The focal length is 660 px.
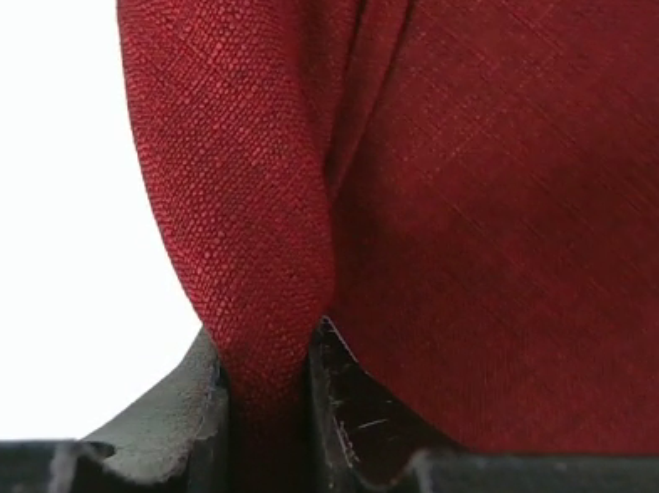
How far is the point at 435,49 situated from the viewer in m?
0.137

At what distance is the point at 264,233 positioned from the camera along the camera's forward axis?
108 mm

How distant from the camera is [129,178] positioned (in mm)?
172

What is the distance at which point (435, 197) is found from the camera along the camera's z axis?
14.2cm

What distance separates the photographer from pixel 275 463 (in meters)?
0.113

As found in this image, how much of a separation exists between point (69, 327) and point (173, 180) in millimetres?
101

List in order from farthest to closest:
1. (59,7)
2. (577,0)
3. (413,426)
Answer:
(59,7) > (577,0) > (413,426)

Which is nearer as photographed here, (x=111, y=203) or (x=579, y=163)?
(x=579, y=163)

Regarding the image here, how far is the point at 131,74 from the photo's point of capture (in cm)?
10.6

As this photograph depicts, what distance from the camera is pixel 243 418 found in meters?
0.110

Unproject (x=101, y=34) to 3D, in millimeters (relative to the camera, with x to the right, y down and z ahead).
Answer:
(-59, -55, 168)

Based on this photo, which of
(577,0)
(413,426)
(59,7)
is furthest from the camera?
(59,7)

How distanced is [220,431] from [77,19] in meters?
0.130

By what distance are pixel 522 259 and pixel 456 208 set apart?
1.7 centimetres

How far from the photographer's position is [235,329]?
0.356 ft

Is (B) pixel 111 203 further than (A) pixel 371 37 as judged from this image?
Yes

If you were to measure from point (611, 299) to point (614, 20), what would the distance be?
0.177 ft

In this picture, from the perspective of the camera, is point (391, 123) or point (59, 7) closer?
point (391, 123)

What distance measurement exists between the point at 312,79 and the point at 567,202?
0.057 metres

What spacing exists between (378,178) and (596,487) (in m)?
0.110

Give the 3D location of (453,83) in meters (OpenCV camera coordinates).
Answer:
(0.025, -0.034, 0.138)

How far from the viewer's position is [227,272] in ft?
0.351

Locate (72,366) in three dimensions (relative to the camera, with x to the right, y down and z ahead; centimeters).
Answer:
(-7.5, 3.5, 18.8)
